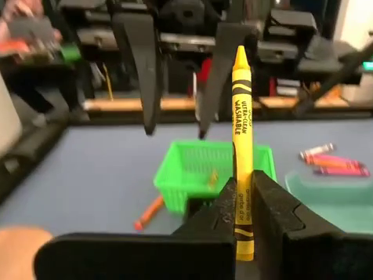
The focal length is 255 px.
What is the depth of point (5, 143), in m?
0.16
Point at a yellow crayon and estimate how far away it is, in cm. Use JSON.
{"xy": [242, 124], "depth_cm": 10.7}
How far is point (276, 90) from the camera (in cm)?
90.1
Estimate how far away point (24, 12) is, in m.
1.80
